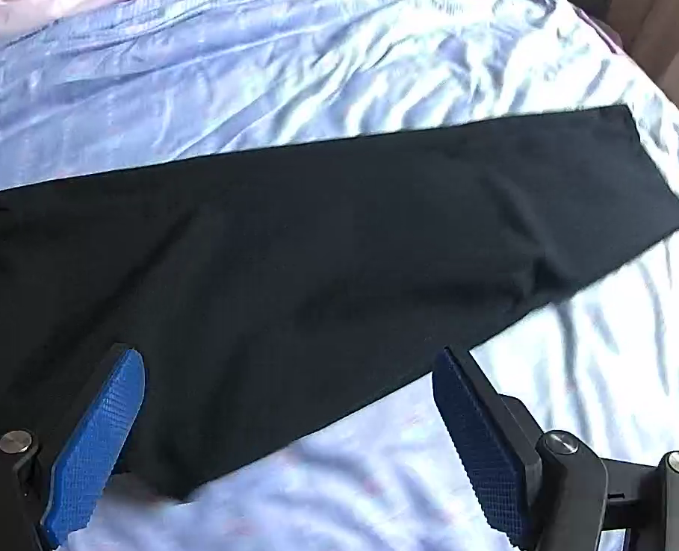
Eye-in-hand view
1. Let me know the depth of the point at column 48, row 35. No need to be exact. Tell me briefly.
The depth is 43 centimeters.
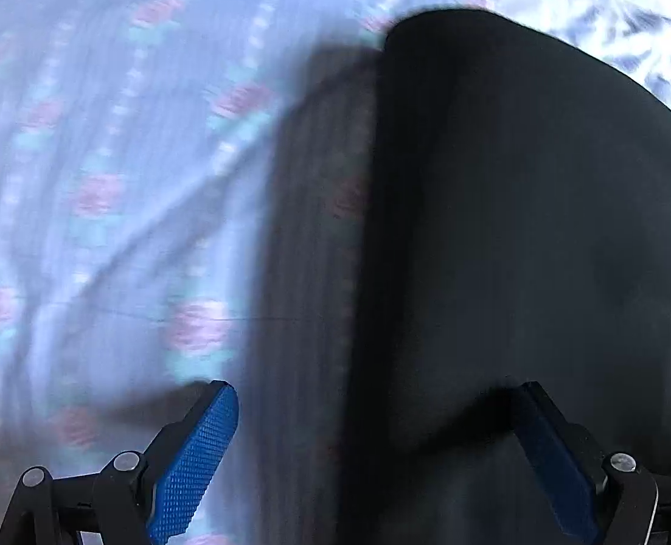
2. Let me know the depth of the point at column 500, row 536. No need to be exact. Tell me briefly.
The depth is 10 centimeters.
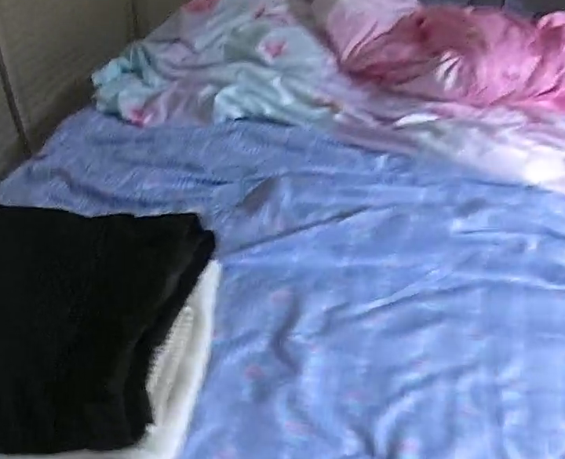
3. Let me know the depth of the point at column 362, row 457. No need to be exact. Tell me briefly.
The depth is 36 centimeters.
